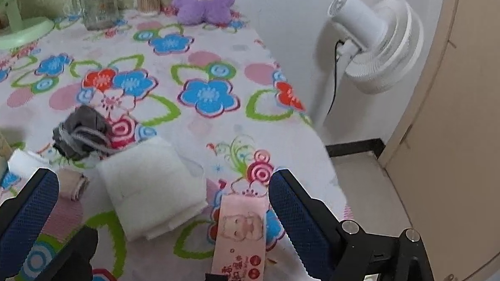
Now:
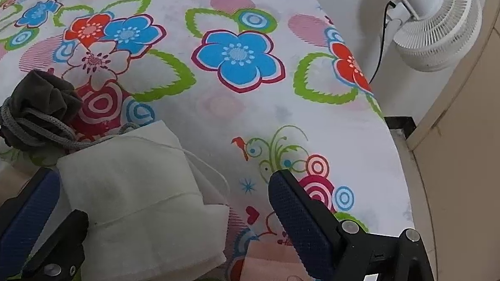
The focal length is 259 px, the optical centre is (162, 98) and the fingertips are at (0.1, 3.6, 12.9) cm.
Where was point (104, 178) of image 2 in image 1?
[129, 168]
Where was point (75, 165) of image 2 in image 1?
[110, 162]
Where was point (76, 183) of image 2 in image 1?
[111, 173]
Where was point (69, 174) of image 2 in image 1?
[106, 168]
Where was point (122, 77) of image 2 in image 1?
[132, 112]
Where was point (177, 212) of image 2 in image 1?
[176, 181]
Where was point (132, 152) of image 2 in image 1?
[146, 152]
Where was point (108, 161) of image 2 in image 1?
[132, 158]
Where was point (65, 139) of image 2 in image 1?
[104, 148]
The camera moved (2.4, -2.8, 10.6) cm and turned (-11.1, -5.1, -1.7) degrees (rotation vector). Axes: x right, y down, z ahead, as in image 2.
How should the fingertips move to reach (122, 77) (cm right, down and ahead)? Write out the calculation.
Match in image 1: (132, 112)
Lens distortion: small
Corrected for the turn = (132, 112) rotated by (11.1, 5.1, 1.7) degrees = (155, 61)
Parallax in x = 155 - 122 = 33 px
Pixels from centre = 155 - 162 = -7 px
Depth = (focal length * move right - pixels from centre * move ahead) / parallax = (259 * 2.4 - (-7) * 10.6) / 33 = (621.6 - (-74.2)) / 33 = 695.8 / 33 = 21.1 cm
Right of the camera = (x - centre x) * depth / focal length = (122 - 162) * 21.1 / 259 = -3.3 cm
Down from the camera = (y - centre y) * depth / focal length = (77 - 98) * 21.1 / 259 = -1.7 cm
Offset = (right, down, depth) - fingertips = (-3.3, -1.7, 21.1) - (0.1, 3.6, 12.9) = (-3.4, -5.3, 8.2) cm
Between the fingers? no
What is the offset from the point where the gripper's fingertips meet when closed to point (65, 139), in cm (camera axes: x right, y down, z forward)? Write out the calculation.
Match in image 1: (104, 148)
Lens distortion: small
Corrected for the turn = (104, 148) rotated by (11.1, 5.1, 1.7) degrees = (128, 95)
Parallax in x = 128 - 65 = 63 px
Pixels from centre = 128 - 162 = -34 px
Depth = (focal length * move right - pixels from centre * move ahead) / parallax = (259 * 2.4 - (-34) * 10.6) / 63 = (621.6 - (-360.4)) / 63 = 982 / 63 = 15.6 cm
Right of the camera: about -6.2 cm
Down from the camera: about 2.7 cm
Offset = (right, down, depth) - fingertips = (-6.2, 2.7, 15.6) - (0.1, 3.6, 12.9) = (-6.3, -0.9, 2.7) cm
Between the fingers? no
